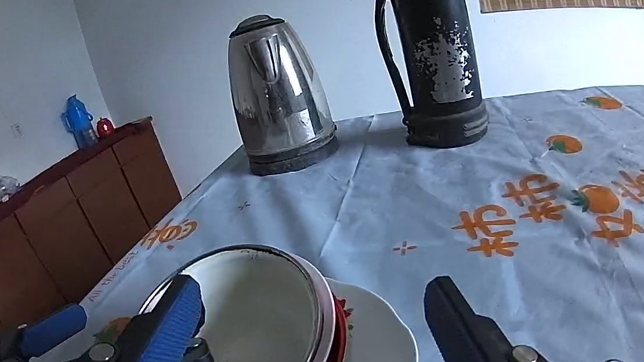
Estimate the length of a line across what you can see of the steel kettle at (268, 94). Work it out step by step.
Real size ≈ 14.7 cm
Edge pixels: (233, 105), (319, 79)
Size in pixels = sqrt((319 - 233)^2 + (105 - 79)^2) = 90 px
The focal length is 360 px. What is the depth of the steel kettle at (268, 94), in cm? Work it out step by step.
Distance from the camera = focal length * real size / size in pixels = 360 * 14.7 / 90 = 58.8 cm
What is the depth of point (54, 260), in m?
1.526
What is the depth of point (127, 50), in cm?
213.0
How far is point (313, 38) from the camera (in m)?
1.757
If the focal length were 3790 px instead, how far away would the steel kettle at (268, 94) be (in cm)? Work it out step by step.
Distance from the camera = focal length * real size / size in pixels = 3790 * 14.7 / 90 = 619.0 cm
